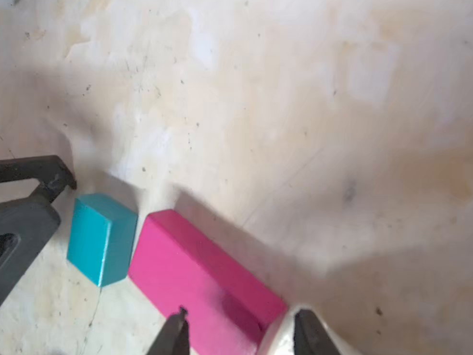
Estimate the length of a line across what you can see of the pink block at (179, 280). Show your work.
True size: about 5.8 cm
Endpoints: (137, 244), (259, 347)
Size in the image = sqrt((259 - 137)^2 + (347 - 244)^2) = 160 px
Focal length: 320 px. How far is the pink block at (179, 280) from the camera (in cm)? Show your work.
Distance = focal length * true size / size in the image = 320 * 5.8 / 160 = 11.6 cm
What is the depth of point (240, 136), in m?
0.119
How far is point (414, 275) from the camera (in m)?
0.088
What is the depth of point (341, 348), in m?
0.100
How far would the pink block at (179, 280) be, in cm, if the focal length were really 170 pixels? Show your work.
Distance = focal length * true size / size in the image = 170 * 5.8 / 160 = 6.2 cm
